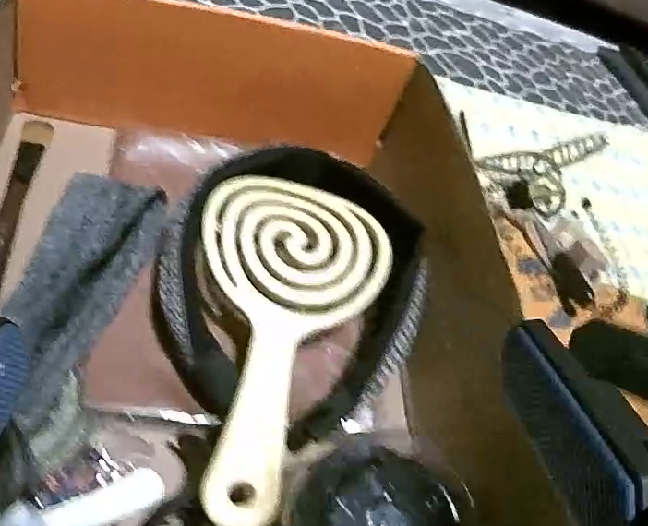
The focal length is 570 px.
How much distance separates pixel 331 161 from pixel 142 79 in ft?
0.380

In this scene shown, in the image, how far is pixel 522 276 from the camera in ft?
1.127

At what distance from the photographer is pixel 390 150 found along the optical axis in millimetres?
343

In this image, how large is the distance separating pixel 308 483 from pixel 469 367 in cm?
9.3

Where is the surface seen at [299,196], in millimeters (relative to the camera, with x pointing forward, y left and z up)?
(294, 13, 35)

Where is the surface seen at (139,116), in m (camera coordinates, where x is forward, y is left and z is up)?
(0.315, 0.108, 0.085)

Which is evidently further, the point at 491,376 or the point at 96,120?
the point at 96,120

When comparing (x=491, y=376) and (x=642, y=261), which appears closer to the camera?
(x=491, y=376)

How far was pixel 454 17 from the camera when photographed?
0.574 metres

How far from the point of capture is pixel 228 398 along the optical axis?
227 mm

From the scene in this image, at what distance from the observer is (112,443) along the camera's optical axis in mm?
214

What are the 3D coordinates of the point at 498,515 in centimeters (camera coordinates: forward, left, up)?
(21.1, -7.2, -10.5)

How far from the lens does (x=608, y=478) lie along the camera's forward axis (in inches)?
2.87

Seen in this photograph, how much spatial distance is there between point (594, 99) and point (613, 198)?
173mm

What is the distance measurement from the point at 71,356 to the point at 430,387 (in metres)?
0.166

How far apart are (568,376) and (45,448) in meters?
0.184

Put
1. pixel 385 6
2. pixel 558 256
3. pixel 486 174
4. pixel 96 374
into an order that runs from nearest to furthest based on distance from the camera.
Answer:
1. pixel 96 374
2. pixel 558 256
3. pixel 486 174
4. pixel 385 6

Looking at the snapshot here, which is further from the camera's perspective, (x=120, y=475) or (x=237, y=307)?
(x=237, y=307)

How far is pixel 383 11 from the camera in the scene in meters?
0.523

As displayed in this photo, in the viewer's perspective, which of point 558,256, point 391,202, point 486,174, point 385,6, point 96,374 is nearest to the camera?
point 96,374

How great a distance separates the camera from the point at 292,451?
0.748 feet

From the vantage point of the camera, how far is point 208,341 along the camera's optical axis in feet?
0.758

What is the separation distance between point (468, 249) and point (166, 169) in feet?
0.567
